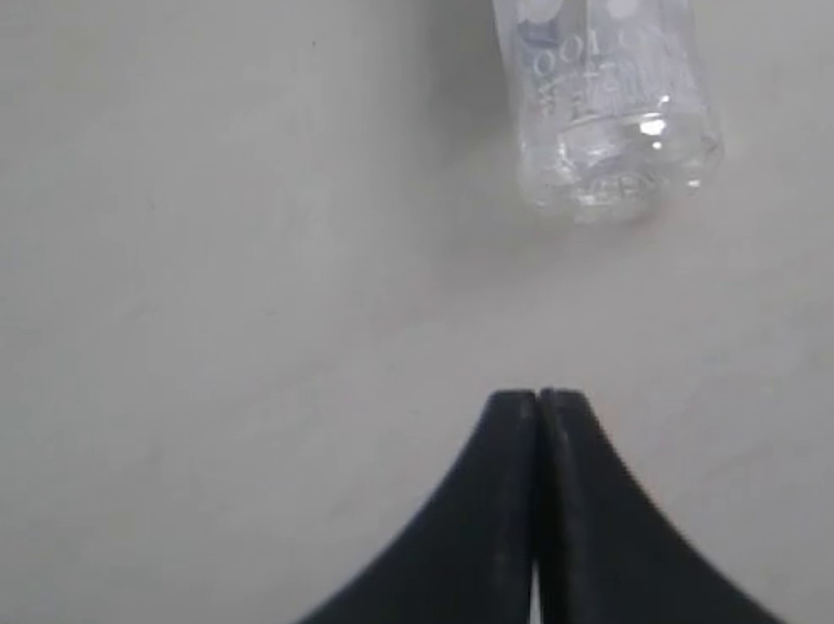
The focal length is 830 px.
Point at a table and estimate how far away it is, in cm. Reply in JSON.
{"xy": [220, 285], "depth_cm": 34.4}
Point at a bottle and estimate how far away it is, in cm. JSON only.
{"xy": [591, 31], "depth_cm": 24.0}
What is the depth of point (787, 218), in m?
0.273
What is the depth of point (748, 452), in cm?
26.3
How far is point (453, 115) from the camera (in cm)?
32.3
